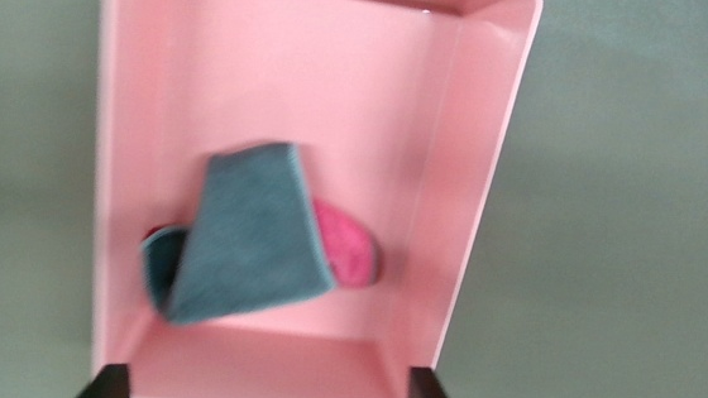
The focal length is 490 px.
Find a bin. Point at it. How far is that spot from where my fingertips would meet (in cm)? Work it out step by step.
Where the fingertips would meet: at (274, 379), depth ≈ 16.4 cm
Bin: at (278, 36), depth ≈ 37.4 cm
Ahead = object depth - fingertip depth = 37.4 - 16.4 = 21.0 cm
Right of the fingertips ≈ -1.1 cm
Down from the fingertips ≈ -18.6 cm
Total distance = √(ahead² + right² + down²) = √(21.0² + (-1.1)² + (-18.6)²) = 28.1 cm
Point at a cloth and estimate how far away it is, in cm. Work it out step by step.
Pixel: (245, 233)
Edges: (217, 154), (252, 311)
Span in pixels = √((252 - 217)² + (311 - 154)²) = 161 px
Physical span ≈ 13.1 cm
Depth = focal length × physical span / span in pixels = 490 × 13.1 / 161 = 39.9 cm
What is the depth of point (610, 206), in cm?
43.1
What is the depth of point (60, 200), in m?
0.409
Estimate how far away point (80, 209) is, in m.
0.413
